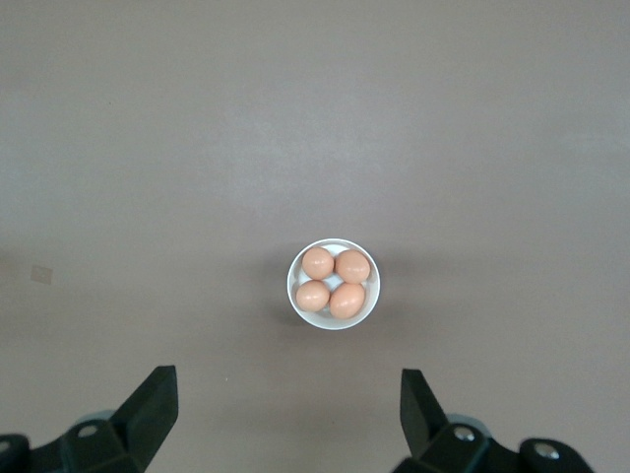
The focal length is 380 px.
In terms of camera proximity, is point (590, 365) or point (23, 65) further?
point (590, 365)

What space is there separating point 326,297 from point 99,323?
333 millimetres

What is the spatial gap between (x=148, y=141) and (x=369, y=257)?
33.9 cm

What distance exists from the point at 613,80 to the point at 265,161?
482mm

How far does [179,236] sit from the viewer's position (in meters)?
0.533

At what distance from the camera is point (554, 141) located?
1.694 feet

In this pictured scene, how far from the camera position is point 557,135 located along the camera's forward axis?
51.6 cm

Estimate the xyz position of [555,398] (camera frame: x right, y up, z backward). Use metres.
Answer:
(0.349, -0.235, -0.553)

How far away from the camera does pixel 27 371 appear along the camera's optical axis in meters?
0.553

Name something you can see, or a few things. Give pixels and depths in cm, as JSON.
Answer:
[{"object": "bowl", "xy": [295, 296], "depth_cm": 49.3}]

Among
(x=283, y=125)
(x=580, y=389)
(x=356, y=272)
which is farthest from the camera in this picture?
(x=580, y=389)

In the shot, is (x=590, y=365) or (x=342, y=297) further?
(x=590, y=365)

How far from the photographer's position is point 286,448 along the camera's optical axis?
56.4cm

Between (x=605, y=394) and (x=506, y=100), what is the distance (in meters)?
0.449

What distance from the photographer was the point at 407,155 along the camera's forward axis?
1.705 ft

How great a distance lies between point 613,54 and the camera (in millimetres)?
505

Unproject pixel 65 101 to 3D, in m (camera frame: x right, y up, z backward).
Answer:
(-0.344, 0.186, -0.515)

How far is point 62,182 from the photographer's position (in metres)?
0.526
